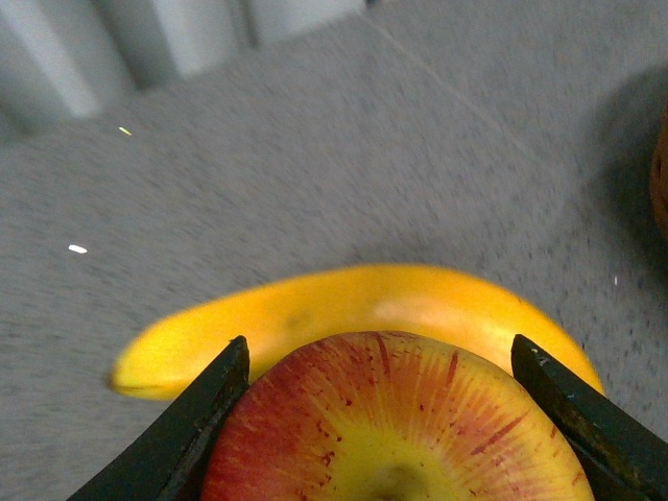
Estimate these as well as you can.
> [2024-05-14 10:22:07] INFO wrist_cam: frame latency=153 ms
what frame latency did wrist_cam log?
153 ms
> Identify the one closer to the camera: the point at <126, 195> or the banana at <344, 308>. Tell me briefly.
The banana at <344, 308>, I think.
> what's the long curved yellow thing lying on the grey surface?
It looks like a banana.
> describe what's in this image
A red and yellow apple-like fruit sits between two black gripper fingers, with a curved yellow fruit behind it on a grey surface and part of a brown object at the right edge.
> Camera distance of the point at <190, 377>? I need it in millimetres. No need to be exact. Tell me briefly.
Approximately 139mm.
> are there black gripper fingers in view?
Yes, two black fingers show at the bottom of the frame.
